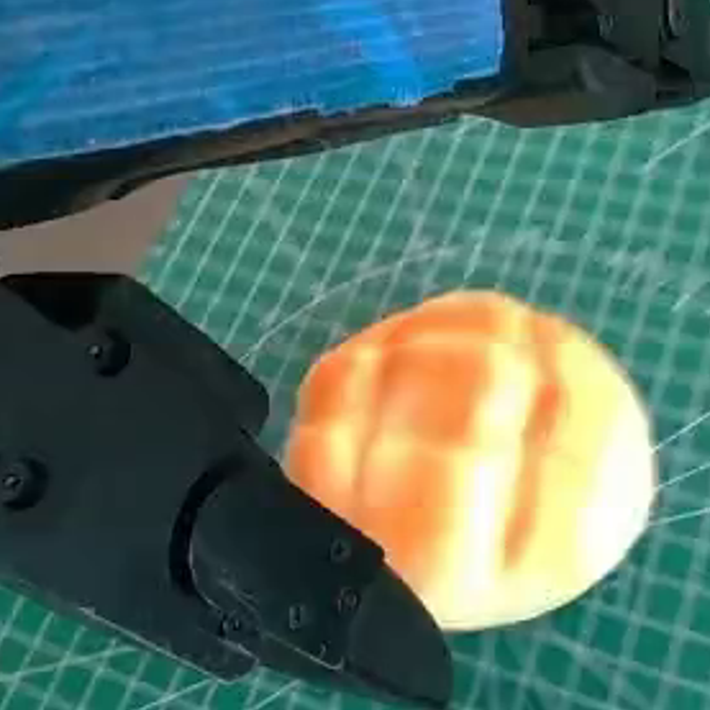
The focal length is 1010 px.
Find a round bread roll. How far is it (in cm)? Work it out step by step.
Location: (472, 434)
Edge pixels: (364, 332), (607, 571)
Span in the image = sqrt((607 - 364)^2 + (571 - 332)^2) = 341 px
True span: about 7.1 cm
Depth = focal length * true span / span in the image = 1010 * 7.1 / 341 = 21.0 cm
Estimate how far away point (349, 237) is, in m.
0.284
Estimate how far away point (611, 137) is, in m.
0.284
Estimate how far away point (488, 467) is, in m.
0.195
